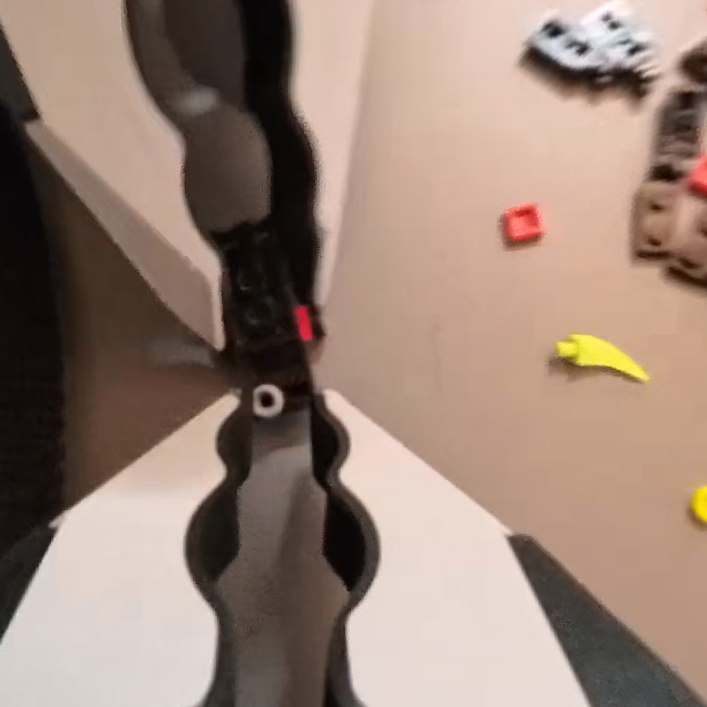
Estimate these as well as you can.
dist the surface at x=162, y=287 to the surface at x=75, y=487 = 6.3 cm
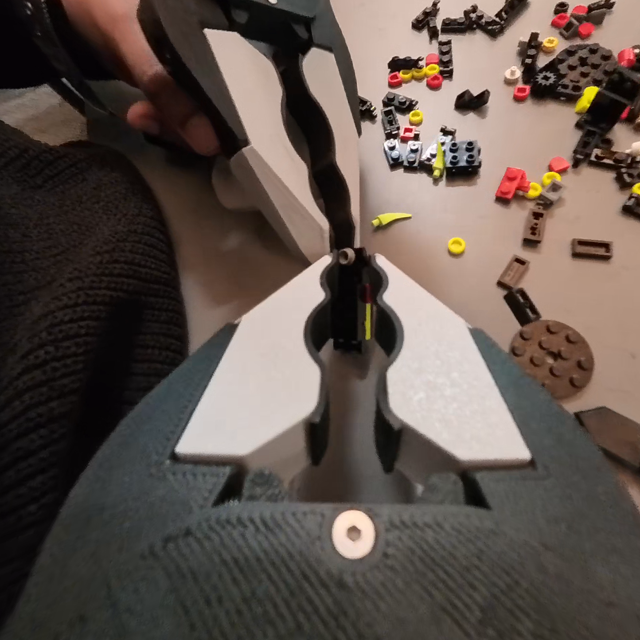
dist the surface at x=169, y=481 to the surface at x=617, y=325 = 17.0 cm
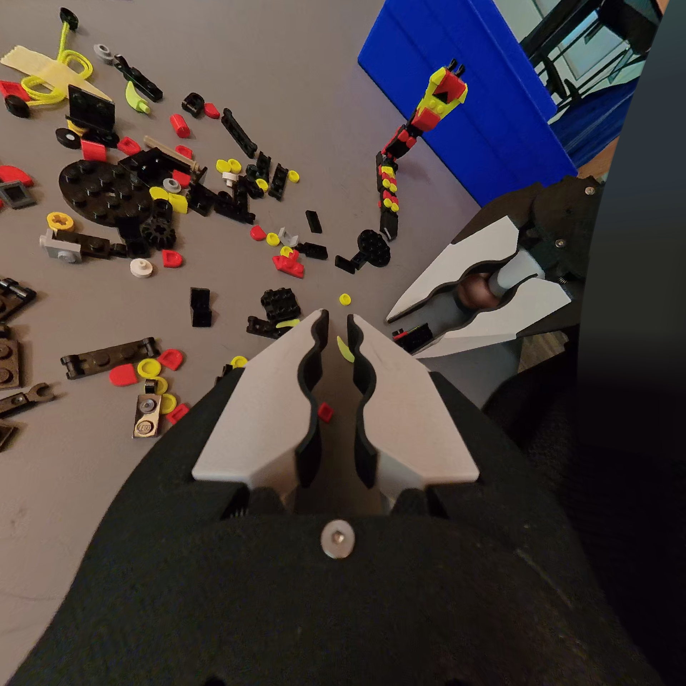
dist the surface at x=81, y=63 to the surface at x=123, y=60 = 1.9 cm
